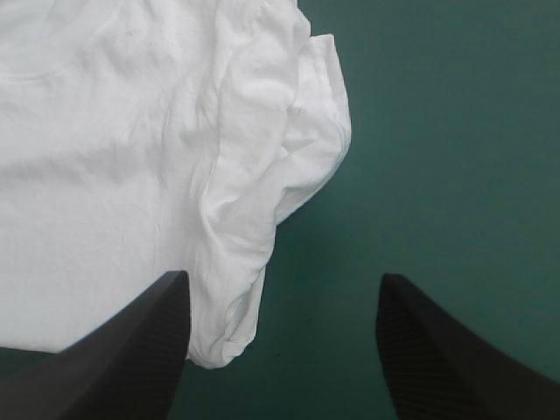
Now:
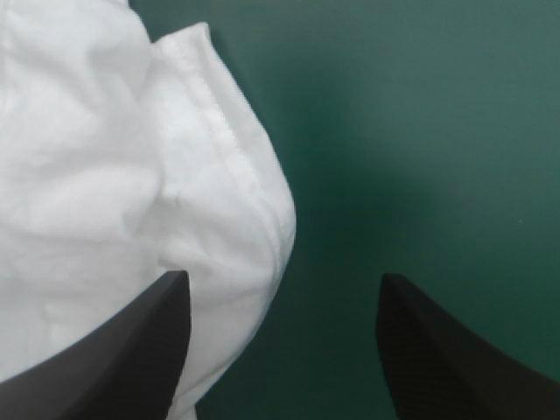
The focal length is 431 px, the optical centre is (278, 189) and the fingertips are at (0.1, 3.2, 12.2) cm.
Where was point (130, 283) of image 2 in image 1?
[277, 134]
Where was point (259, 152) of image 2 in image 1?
[341, 101]
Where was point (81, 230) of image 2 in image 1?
[262, 102]
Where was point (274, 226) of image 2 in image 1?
[343, 132]
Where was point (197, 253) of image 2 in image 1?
[302, 138]
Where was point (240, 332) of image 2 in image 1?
[321, 173]
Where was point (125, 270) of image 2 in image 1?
[276, 127]
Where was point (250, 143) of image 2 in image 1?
[338, 95]
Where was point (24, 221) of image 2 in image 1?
[240, 90]
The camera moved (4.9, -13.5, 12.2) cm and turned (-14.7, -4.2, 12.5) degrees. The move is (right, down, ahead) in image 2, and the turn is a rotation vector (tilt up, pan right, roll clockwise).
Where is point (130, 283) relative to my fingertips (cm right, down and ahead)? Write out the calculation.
Match in image 1: (277, 134)
Lens distortion: small
Corrected for the turn = (277, 134) rotated by (14.7, 4.2, -12.5) degrees = (284, 14)
Parallax in y = 14 − 283 = -269 px
Pixels from centre = 14 − 189 = -175 px
Depth = (focal length × move down − pixels from centre × move ahead) ÷ parallax = (431 × (-13.5) − (-175) × 12.2) ÷ (-269) = (-5818.5 − (-2135)) ÷ (-269) = -3683.5 ÷ (-269) = 13.7 cm
Right of the camera = (x − centre x) × depth ÷ focal length = (130 − 278) × 13.7 ÷ 431 = -4.7 cm
Down from the camera = (y − centre y) × depth ÷ focal length = (283 − 189) × 13.7 ÷ 431 = 3.0 cm
From the fingertips = (right, down, depth) − fingertips = (-4.7, 3.0, 13.7) − (0.1, 3.2, 12.2) = (-4.8, -0.2, 1.5) cm
If I closed now, would that point be between the fingertips? maybe
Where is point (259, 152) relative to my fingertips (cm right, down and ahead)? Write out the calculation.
Match in image 1: (341, 101)
Lens distortion: small
Corrected for the turn = (341, 101) rotated by (14.7, 4.2, -12.5) degrees = (345, -42)
Parallax in y = -42 − 152 = -194 px
Pixels from centre = -42 − 189 = -231 px
Depth = (focal length × move down − pixels from centre × move ahead) ÷ parallax = (431 × (-13.5) − (-231) × 12.2) ÷ (-194) = (-5818.5 − (-2818.2)) ÷ (-194) = -3000.3 ÷ (-194) = 15.5 cm
Right of the camera = (x − centre x) × depth ÷ focal length = (259 − 278) × 15.5 ÷ 431 = -0.7 cm
Down from the camera = (y − centre y) × depth ÷ focal length = (152 − 189) × 15.5 ÷ 431 = -1.3 cm
From the fingertips = (right, down, depth) − fingertips = (-0.7, -1.3, 15.5) − (0.1, 3.2, 12.2) = (-0.8, -4.5, 3.3) cm
If I closed now, would that point be between the fingertips? no
